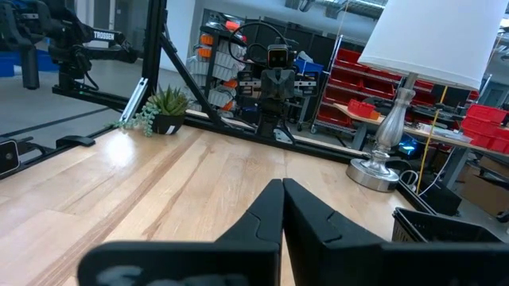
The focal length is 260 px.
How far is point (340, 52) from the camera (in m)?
4.062
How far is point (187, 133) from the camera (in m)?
0.706
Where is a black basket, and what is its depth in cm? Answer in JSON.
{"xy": [426, 226], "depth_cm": 41.0}
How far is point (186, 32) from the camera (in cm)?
426.2
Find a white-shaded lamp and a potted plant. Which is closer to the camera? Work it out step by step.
White-shaded lamp: pixel (432, 40), depth ≈ 49.2 cm
Potted plant: pixel (160, 118), depth ≈ 61.3 cm
Comparison: 49.2 < 61.3
Closer to the camera: white-shaded lamp
